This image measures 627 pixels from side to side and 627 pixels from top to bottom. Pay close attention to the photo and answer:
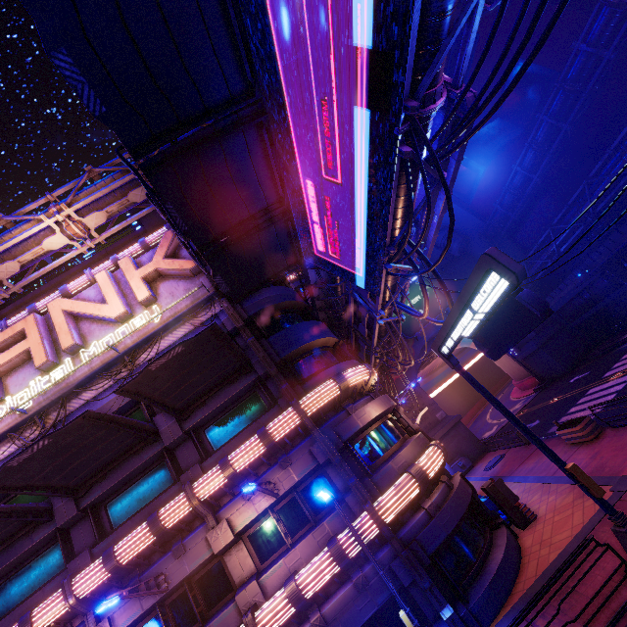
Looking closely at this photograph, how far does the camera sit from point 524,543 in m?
12.4

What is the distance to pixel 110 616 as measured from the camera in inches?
446

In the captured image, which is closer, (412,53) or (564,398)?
(412,53)

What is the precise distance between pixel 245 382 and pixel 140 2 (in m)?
12.8

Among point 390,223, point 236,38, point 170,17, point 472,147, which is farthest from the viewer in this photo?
point 472,147

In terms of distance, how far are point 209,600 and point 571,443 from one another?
62.0ft

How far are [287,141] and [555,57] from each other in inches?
1526

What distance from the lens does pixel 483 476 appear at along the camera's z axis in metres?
24.1

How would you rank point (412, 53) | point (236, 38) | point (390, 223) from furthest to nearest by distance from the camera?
point (390, 223) > point (236, 38) > point (412, 53)

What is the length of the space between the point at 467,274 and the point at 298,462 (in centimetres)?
3606

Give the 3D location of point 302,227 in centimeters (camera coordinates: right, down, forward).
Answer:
(-49, -374, 1367)

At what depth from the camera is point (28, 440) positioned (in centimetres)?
1450

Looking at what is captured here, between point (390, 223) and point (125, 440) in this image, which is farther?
point (125, 440)

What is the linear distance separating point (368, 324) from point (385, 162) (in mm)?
12701

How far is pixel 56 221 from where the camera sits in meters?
17.0

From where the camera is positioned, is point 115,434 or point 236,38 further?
point 115,434

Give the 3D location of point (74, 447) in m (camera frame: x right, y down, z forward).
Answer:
(-8.76, 4.91, 11.51)

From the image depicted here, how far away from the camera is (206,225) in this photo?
1204cm

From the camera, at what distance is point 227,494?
42.0ft

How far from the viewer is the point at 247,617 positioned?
1017 centimetres

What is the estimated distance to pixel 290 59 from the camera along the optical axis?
7.72 metres

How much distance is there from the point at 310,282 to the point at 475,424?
49205mm

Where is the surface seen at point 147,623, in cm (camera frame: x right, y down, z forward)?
(-618, 1154, 1166)
